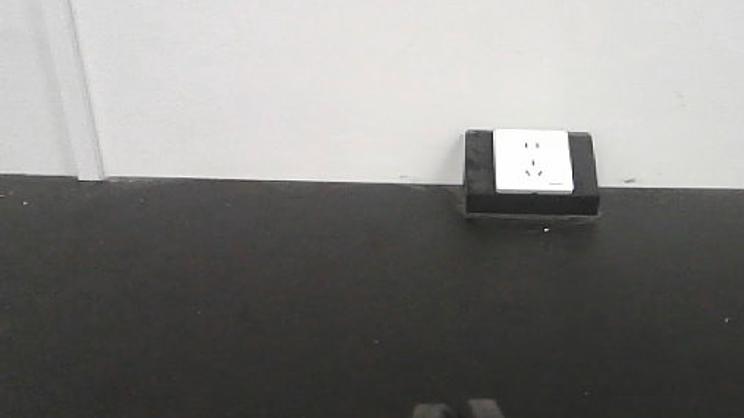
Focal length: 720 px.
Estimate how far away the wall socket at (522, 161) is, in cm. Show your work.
True size ~ 8.4 cm
Edge pixels: (495, 161), (570, 161)
Apparent size = 570 - 495 = 75 px
Depth = focal length * true size / apparent size = 720 * 8.4 / 75 = 80.6 cm
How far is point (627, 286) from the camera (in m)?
0.658
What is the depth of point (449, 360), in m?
0.545
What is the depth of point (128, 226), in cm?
73.6
